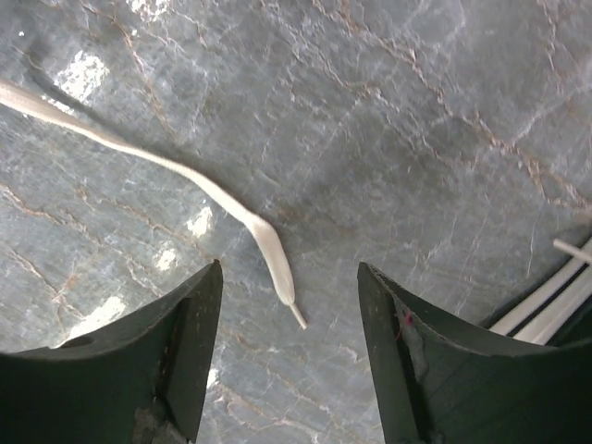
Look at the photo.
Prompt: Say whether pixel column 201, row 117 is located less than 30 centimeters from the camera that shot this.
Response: Yes.

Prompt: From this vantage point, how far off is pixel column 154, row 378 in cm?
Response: About 7.7 centimeters.

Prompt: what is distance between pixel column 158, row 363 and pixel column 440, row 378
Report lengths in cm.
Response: About 5.8 centimeters.

